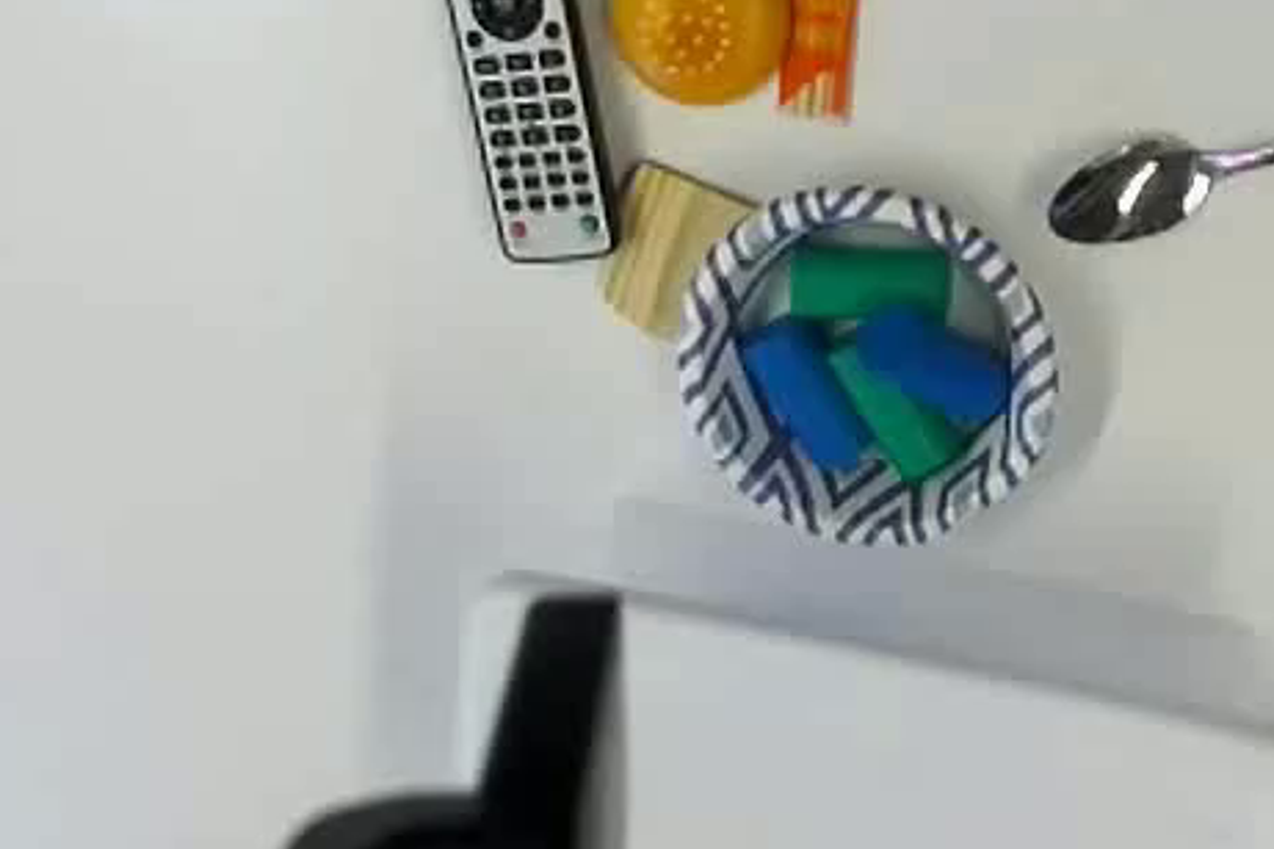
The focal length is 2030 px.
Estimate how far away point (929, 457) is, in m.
0.813
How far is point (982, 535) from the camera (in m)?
0.849
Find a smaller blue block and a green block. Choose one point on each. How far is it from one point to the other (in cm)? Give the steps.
Smaller blue block: pixel (786, 349), depth ≈ 81.2 cm
Green block: pixel (921, 441), depth ≈ 81.1 cm
Offset across the image ≈ 6.5 cm
Depth offset = 81.2 - 81.1 = 0.1 cm
Straight-line distance = √(offset across the image² + depth offset²) = √(6.5² + 0.1²) = 6.5 cm
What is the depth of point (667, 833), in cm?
91.9
